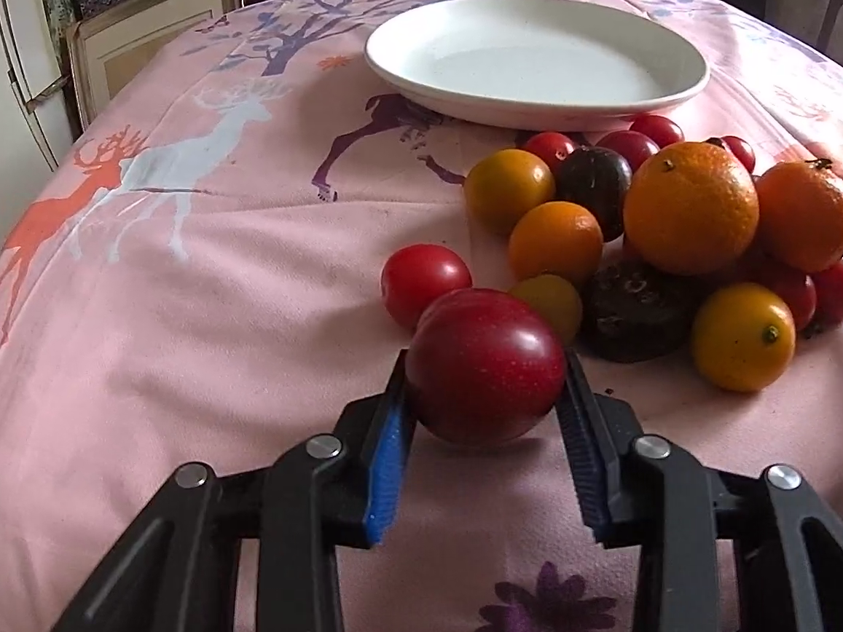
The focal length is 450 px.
Query: Tell me which of the white plate and the red fruit @ [486, 363] sits nearer to the lens.
Result: The red fruit
Query: Let me know whether the red fruit @ [486, 363] exceeds 0.59 in in width.
Result: Yes
Query: Find the depth of the yellow fruit @ [741, 333]. Measure in inches. Roughly is fine.
Result: Roughly 5 in
